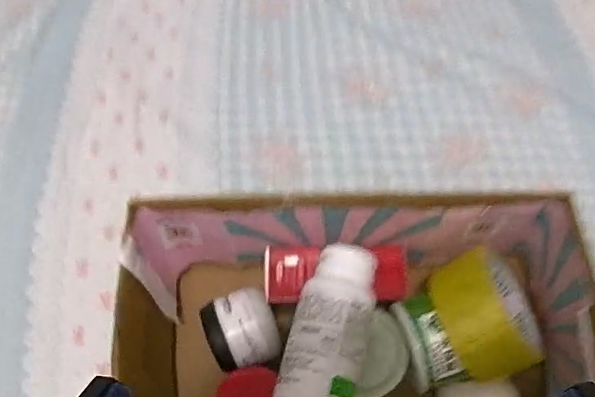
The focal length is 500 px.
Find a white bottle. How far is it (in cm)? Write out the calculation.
Position in the image: (326, 342)
Edge pixels: (293, 320), (367, 339)
Size in pixels = √((367 - 293)² + (339 - 320)²) = 76 px
Real size ≈ 4.6 cm
Depth = focal length · real size / size in pixels = 500 · 4.6 / 76 = 30.3 cm
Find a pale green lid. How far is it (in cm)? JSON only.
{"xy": [379, 367], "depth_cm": 32.9}
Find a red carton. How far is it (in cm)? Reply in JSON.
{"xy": [396, 269], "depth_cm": 36.0}
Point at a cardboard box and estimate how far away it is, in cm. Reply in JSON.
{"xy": [151, 363], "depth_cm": 30.4}
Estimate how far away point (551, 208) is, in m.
0.340
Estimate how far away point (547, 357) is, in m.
0.369
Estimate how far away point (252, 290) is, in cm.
33.7
